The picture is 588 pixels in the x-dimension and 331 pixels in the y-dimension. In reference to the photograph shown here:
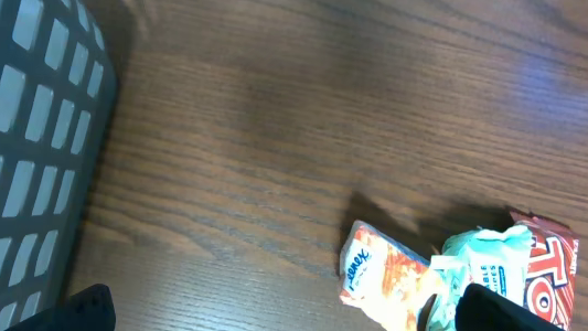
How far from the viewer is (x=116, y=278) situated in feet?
0.810

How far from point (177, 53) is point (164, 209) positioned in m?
0.117

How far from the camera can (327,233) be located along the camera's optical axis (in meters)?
0.258

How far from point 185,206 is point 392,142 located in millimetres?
158

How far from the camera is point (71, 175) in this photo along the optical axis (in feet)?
0.701

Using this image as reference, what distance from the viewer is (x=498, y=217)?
26.5 centimetres

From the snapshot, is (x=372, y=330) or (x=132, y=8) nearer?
(x=372, y=330)

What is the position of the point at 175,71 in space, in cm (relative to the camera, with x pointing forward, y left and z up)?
(26.9, 8.9, 7.1)

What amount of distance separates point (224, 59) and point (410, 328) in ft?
0.745

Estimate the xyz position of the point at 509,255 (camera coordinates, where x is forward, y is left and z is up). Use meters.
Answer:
(0.225, -0.135, -0.057)

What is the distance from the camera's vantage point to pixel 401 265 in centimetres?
22.0

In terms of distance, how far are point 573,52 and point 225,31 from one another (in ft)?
0.886

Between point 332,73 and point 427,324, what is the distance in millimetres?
188

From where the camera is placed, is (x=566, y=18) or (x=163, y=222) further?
(x=566, y=18)

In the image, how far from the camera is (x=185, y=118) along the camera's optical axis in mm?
264

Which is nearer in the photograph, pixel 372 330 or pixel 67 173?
pixel 67 173

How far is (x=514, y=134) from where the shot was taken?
274 millimetres

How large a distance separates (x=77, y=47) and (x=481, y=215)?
0.282 metres

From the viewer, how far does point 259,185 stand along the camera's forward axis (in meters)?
0.260

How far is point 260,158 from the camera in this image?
263 millimetres

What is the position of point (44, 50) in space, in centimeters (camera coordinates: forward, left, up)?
(16.1, 11.4, 5.3)

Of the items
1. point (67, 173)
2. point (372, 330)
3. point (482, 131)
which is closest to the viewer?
point (67, 173)

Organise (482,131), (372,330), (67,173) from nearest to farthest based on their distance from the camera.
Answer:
(67,173) → (372,330) → (482,131)
